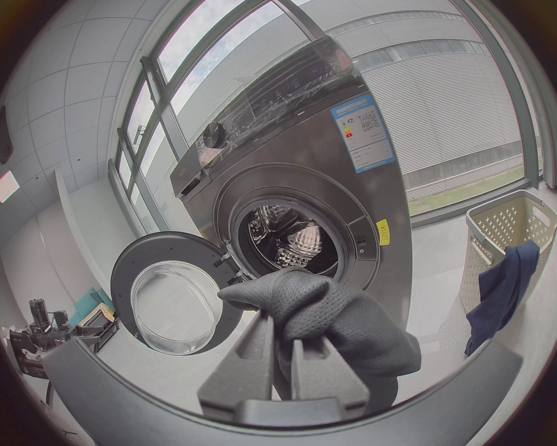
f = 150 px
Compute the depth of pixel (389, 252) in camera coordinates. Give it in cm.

Maybe 25.6 centimeters.

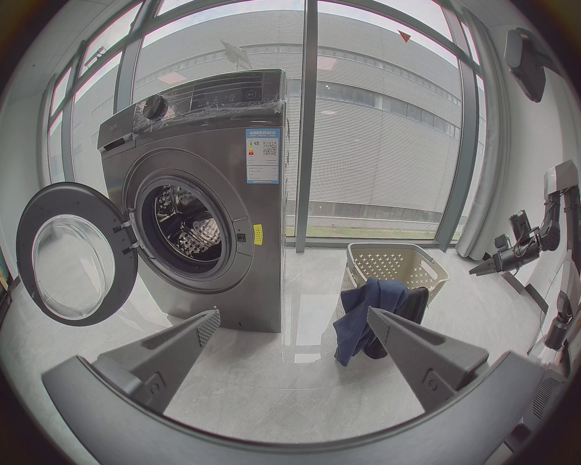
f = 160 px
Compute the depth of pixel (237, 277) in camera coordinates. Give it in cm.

Maybe 44.5 centimeters.

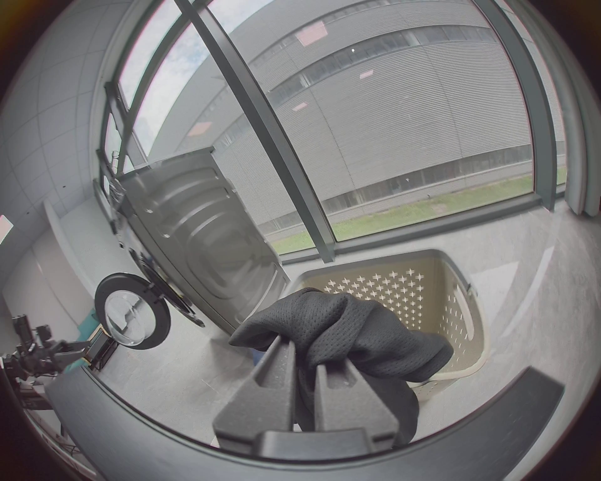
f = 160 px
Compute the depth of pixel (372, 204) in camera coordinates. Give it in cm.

Maybe 86.9 centimeters.

